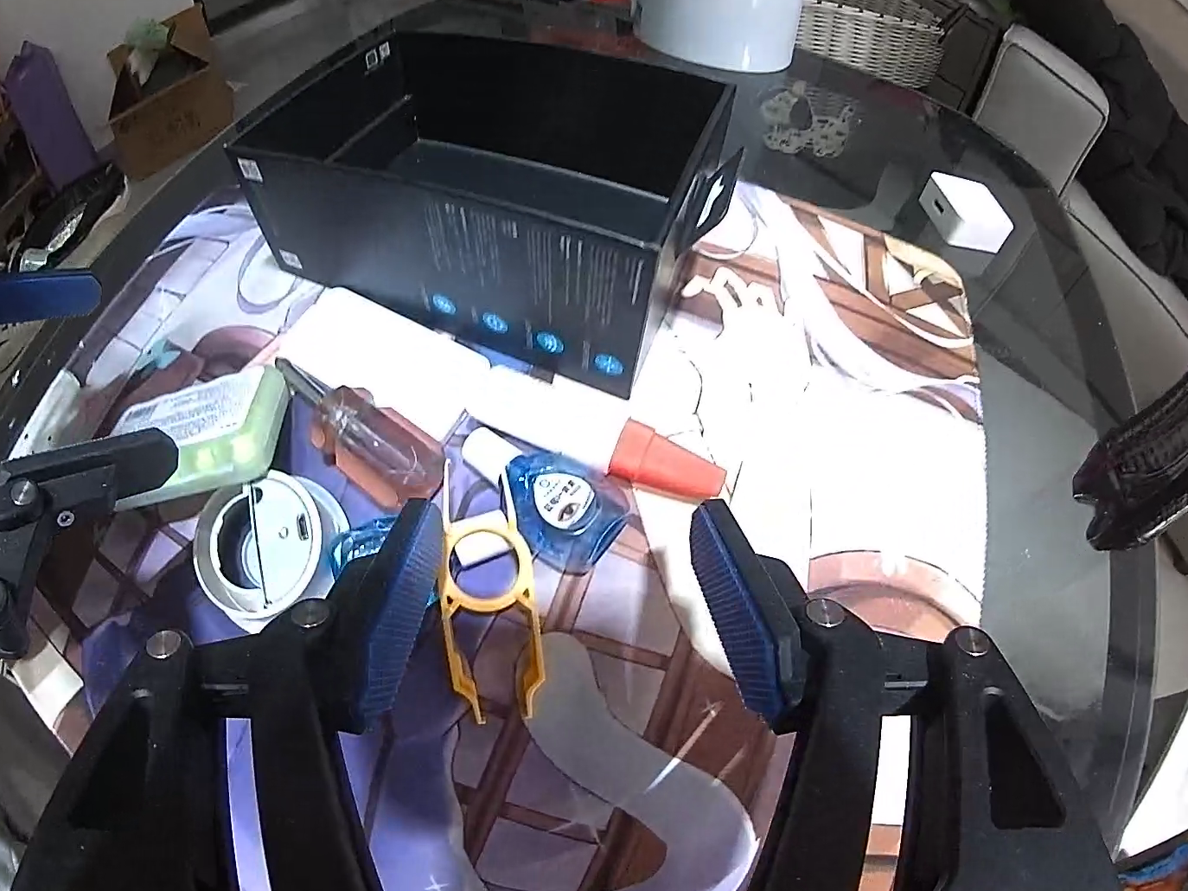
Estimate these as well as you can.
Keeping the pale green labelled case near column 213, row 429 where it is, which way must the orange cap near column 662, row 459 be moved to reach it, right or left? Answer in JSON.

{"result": "left"}

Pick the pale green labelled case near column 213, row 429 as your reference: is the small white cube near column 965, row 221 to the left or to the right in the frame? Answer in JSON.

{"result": "right"}

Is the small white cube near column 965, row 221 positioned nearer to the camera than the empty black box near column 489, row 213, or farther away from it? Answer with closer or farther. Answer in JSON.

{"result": "farther"}

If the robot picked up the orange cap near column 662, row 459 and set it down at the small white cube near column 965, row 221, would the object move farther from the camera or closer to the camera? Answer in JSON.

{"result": "farther"}

